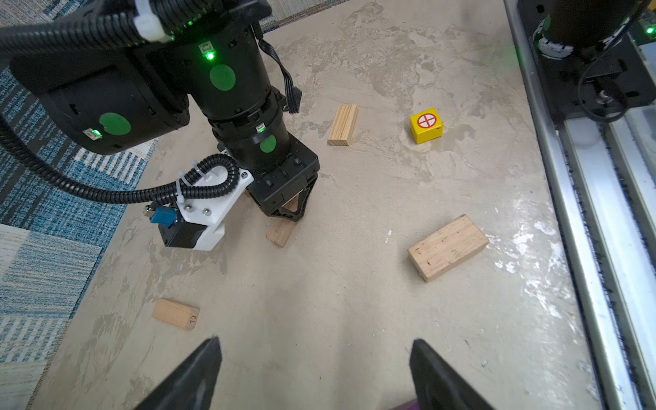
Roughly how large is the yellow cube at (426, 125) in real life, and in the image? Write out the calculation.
Physical span ≈ 3.3 cm
Edge pixels: (422, 112), (431, 139)
Apparent span = √((431 - 422)² + (139 - 112)²) = 28 px
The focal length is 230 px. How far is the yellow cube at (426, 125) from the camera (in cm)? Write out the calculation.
Distance = focal length × physical span / apparent span = 230 × 3.3 / 28 = 27.1 cm
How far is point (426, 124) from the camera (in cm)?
27.1
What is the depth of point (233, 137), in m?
0.176
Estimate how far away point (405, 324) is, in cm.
21.9
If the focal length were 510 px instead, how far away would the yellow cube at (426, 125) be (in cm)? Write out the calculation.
Distance = focal length × physical span / apparent span = 510 × 3.3 / 28 = 60.1 cm
